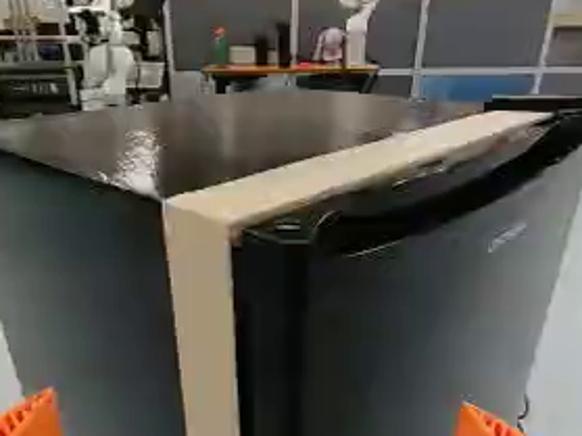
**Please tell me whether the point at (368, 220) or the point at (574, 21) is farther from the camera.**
the point at (574, 21)

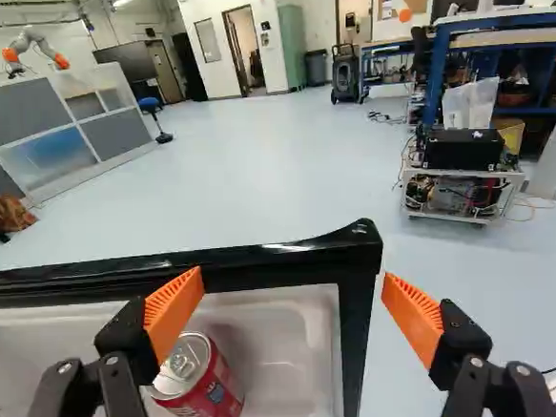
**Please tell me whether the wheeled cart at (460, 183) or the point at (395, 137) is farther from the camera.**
the point at (395, 137)

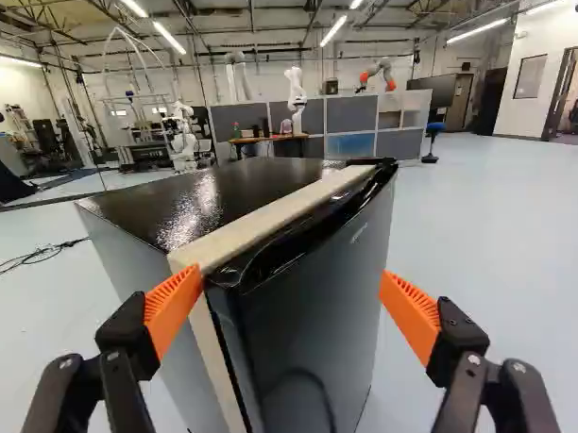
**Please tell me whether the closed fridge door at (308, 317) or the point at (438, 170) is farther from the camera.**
the point at (438, 170)

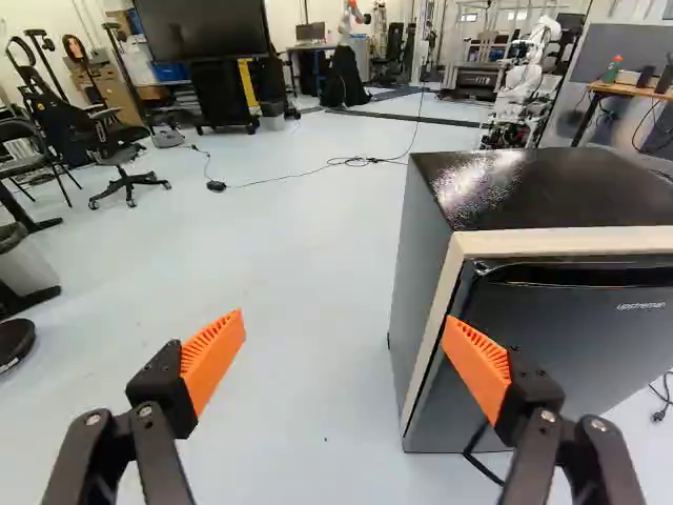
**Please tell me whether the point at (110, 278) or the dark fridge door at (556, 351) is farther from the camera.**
the point at (110, 278)

